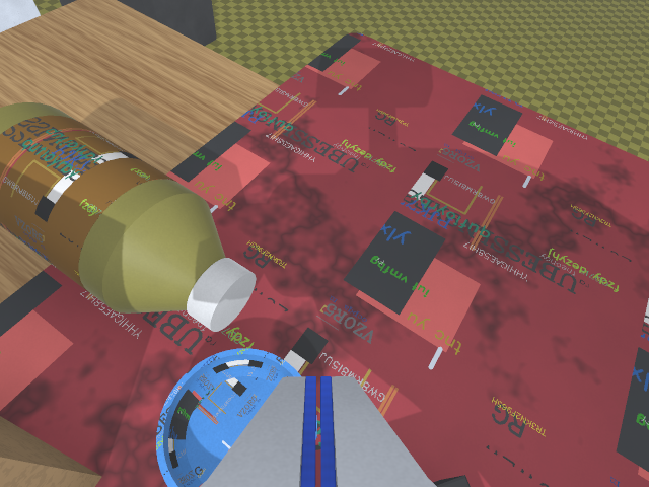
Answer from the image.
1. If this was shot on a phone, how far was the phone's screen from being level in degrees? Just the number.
34
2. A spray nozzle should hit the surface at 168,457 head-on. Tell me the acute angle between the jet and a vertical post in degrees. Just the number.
79
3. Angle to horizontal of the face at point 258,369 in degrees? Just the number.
62
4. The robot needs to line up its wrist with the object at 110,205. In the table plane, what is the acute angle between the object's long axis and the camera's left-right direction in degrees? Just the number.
33
